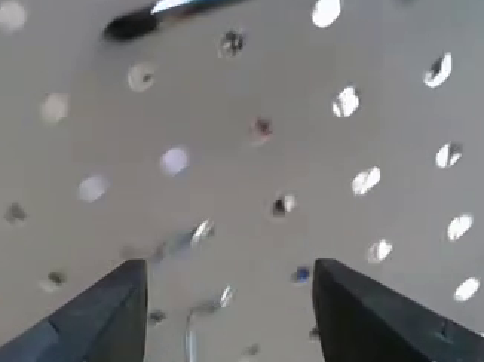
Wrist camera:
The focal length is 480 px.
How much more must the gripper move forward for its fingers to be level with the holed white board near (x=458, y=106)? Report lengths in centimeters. 4.4 cm
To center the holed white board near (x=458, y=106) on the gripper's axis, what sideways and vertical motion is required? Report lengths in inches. right by 2.6 in, up by 1.3 in
